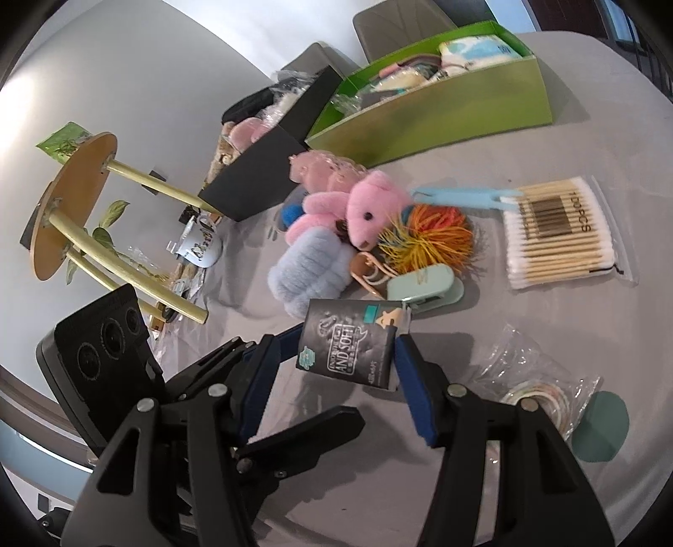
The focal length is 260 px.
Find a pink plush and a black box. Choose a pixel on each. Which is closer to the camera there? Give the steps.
Pink plush: pixel (377, 202), depth ~ 18.3 cm
Black box: pixel (347, 341), depth ~ 12.7 cm
Depths: 12.7 < 18.3
Answer: black box
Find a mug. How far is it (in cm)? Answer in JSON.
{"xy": [200, 244], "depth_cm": 48.6}
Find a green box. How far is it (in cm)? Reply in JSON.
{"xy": [501, 97], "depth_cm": 15.0}
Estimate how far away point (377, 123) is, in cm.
22.9
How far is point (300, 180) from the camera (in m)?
0.237
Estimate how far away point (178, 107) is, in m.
0.846
